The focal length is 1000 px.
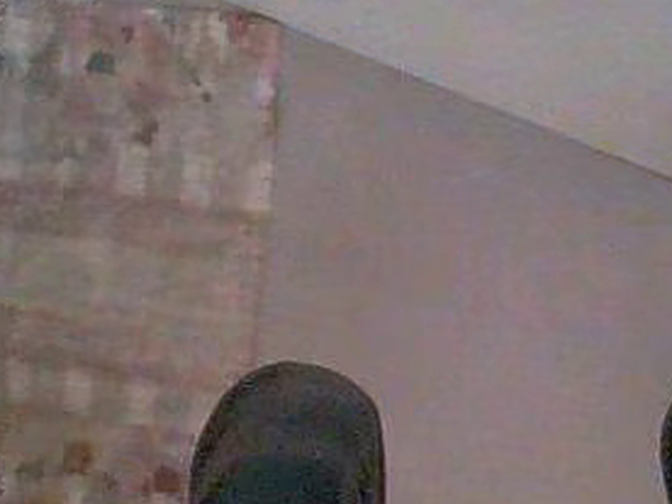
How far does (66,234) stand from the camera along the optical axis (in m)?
0.780

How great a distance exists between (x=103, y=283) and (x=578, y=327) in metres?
0.355

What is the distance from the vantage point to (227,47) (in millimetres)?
743

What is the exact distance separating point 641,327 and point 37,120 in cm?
47.1

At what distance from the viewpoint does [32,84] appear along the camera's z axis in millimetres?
788

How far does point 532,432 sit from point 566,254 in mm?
127

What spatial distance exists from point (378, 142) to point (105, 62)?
0.214 m

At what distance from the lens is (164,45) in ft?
2.486

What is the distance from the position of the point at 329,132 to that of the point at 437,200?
0.092 metres

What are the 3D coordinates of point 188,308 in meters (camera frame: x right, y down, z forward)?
(-0.107, 0.043, 0.752)

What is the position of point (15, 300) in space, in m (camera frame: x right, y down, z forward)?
(-0.242, 0.039, 0.791)

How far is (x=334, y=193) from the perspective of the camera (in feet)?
2.376

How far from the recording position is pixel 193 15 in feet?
2.454

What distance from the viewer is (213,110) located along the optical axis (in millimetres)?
749

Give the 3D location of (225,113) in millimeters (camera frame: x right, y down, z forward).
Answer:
(-78, -99, 746)

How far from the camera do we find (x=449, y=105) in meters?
0.695

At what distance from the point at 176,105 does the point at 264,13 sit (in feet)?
0.309

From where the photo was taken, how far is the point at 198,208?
751mm
